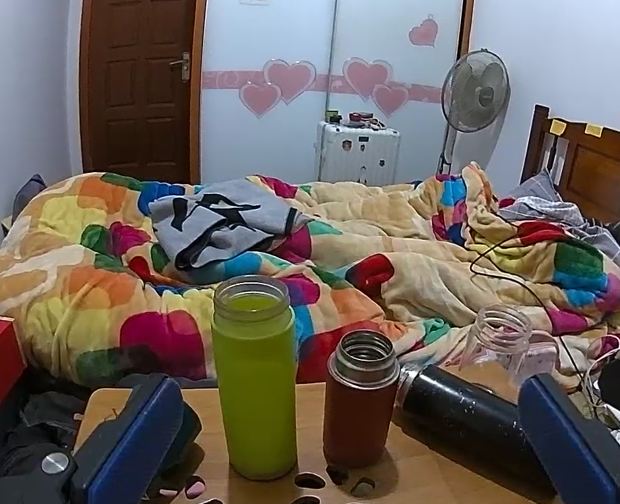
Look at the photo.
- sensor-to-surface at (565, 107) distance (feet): 4.7
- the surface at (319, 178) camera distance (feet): 6.5
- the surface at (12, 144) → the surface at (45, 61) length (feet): 2.1
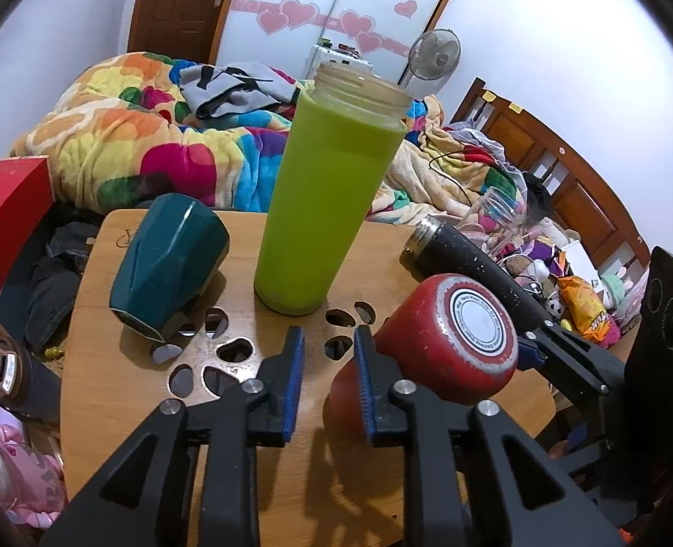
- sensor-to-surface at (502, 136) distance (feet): 3.9
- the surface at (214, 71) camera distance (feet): 1.8
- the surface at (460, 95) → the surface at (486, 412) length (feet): 6.6
